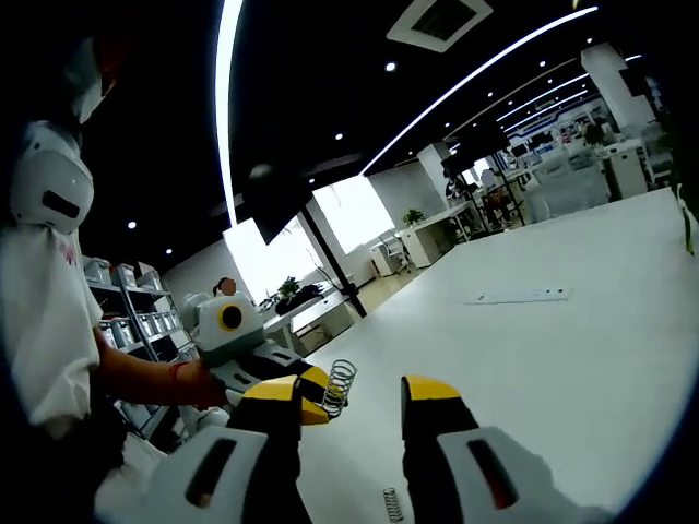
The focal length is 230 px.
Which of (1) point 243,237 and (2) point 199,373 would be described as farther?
(1) point 243,237

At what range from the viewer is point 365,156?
491.8 cm

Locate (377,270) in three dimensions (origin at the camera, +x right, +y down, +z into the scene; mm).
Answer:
(573, -20, 5497)

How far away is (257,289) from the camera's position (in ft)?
14.537

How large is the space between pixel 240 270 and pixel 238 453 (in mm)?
4878

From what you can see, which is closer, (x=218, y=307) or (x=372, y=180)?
(x=218, y=307)

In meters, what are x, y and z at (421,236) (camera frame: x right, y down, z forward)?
(1.208, -0.620, 3.963)

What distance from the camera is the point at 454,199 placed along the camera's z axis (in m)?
4.055

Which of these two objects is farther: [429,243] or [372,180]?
[372,180]

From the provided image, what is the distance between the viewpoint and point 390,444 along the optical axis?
27.4 cm

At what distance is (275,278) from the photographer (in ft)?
15.043

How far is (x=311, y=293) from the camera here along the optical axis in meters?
2.485

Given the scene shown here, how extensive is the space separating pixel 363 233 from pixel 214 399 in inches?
214.65

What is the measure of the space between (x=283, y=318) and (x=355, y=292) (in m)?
1.308

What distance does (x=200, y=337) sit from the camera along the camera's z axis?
180mm

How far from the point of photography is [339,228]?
17.536ft

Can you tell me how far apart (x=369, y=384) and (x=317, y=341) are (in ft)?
9.540
